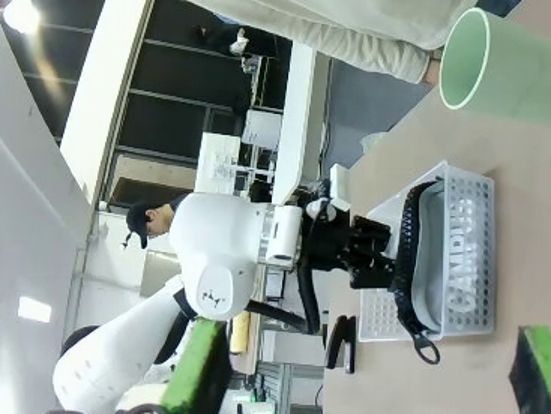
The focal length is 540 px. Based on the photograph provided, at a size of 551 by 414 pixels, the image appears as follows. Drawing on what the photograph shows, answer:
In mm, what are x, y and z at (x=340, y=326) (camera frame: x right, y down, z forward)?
(133, 254, 1126)

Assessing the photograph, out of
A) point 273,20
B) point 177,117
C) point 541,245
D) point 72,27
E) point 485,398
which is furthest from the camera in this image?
point 177,117

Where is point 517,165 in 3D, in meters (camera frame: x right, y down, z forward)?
(0.281, -0.046, 0.587)

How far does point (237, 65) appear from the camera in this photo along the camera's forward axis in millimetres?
6058

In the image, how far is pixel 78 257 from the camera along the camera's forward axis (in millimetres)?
5360

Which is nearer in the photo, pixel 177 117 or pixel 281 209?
pixel 281 209

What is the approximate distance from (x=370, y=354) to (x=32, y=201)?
3765 mm

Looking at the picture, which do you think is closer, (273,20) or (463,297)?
(463,297)

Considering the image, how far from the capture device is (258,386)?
9.169 feet

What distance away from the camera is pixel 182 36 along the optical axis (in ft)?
19.194

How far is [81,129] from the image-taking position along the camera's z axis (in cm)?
532.7

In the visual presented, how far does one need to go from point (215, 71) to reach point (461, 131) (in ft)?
18.248

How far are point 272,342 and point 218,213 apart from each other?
2628mm

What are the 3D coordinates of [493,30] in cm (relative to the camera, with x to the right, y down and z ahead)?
(16.7, -13.6, 38.1)

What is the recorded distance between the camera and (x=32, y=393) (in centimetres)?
393.5

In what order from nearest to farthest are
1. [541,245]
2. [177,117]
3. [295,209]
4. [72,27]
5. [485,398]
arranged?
[541,245] → [485,398] → [295,209] → [72,27] → [177,117]

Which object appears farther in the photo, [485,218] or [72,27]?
[72,27]

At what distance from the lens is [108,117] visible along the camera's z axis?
5.353 metres

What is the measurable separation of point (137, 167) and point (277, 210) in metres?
5.640

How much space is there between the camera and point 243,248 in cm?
72.1

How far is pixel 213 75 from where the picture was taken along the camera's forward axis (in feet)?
19.801

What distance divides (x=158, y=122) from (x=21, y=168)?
2.407 m

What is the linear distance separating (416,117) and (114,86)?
16.182 ft
